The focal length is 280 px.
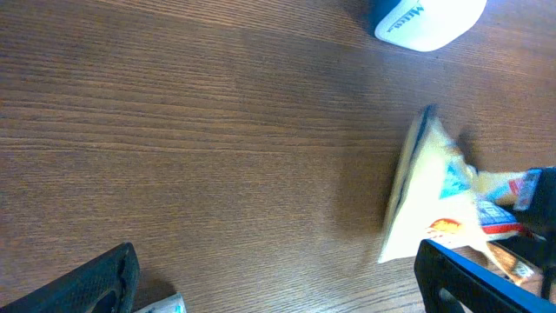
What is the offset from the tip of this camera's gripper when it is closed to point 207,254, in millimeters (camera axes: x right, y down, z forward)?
(-53, 39, 116)

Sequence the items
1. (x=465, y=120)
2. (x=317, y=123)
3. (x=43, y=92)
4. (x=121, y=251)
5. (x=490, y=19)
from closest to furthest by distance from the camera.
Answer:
1. (x=121, y=251)
2. (x=43, y=92)
3. (x=317, y=123)
4. (x=465, y=120)
5. (x=490, y=19)

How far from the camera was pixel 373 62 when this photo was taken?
0.942ft

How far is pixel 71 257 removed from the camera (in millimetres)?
180

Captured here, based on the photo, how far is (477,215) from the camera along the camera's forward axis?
24.3cm

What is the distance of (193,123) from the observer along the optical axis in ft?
0.708

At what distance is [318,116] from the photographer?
0.257m

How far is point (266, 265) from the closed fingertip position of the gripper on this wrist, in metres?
0.143

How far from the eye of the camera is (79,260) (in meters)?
0.181

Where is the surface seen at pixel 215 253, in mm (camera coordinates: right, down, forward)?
(-48, 73, 213)

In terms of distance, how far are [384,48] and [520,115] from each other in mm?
236

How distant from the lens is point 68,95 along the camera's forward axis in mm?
187

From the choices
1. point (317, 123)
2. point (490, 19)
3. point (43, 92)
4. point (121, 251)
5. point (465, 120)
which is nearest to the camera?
point (121, 251)

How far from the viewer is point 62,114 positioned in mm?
185

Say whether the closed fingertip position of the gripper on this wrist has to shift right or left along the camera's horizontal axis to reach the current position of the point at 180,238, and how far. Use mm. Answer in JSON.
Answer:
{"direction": "left", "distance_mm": 71}

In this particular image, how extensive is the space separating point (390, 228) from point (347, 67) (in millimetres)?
161

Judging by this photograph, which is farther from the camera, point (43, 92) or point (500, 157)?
point (500, 157)

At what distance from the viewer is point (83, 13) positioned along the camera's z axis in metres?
0.194

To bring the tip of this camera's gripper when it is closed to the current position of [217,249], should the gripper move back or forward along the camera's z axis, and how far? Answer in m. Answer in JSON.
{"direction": "forward", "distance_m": 0.119}

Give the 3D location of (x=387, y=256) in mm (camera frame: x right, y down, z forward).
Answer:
(106, 97, 272)

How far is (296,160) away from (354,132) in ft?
0.224

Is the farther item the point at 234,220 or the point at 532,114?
the point at 532,114

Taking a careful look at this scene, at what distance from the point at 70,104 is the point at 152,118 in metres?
0.051

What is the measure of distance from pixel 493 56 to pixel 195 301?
442 millimetres

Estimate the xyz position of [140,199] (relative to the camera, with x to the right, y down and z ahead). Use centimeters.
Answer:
(-9.7, 3.0, 19.8)

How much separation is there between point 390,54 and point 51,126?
0.993 feet

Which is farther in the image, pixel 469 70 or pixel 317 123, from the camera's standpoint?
pixel 469 70
